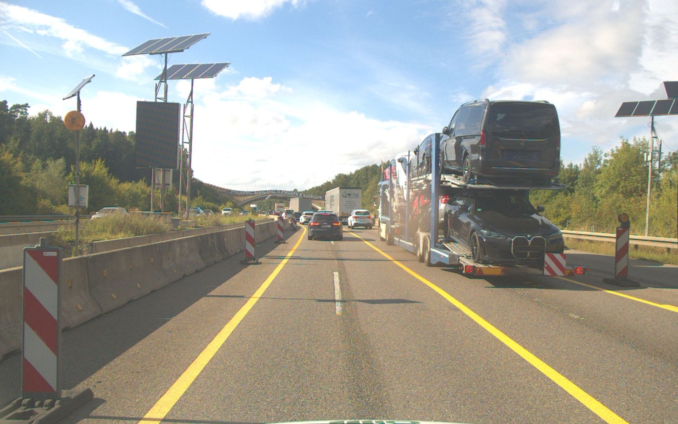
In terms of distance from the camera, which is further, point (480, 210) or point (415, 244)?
point (415, 244)

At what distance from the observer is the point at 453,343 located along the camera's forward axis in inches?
267

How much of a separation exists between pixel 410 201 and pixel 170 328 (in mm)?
13383

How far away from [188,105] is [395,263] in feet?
36.5

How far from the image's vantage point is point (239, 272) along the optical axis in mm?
14219

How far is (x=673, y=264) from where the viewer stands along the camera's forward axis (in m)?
17.1

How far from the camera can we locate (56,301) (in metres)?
4.20

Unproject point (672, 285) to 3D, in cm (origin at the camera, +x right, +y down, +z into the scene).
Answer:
(705, 157, 1226)

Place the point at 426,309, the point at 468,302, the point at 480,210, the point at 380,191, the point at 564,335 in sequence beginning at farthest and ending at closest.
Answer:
the point at 380,191
the point at 480,210
the point at 468,302
the point at 426,309
the point at 564,335

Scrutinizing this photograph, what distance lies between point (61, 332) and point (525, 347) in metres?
4.72

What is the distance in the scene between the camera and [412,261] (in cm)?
1755

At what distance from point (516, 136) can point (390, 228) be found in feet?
45.7

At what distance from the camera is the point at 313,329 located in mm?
7351

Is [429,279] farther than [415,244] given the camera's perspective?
No

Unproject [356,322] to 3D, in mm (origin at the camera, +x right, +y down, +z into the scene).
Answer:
(156, 1490, 7804)

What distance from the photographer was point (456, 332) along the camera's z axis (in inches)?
285

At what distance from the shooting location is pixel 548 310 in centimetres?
898

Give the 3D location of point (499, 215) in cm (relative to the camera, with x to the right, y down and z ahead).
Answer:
(332, 15, 1225)

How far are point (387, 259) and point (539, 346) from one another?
1200cm

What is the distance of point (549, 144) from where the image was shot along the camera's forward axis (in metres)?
11.9

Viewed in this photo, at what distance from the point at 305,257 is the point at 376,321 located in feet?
35.4

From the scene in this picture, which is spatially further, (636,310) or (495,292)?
(495,292)

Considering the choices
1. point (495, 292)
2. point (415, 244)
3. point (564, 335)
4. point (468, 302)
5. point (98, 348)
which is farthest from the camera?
point (415, 244)
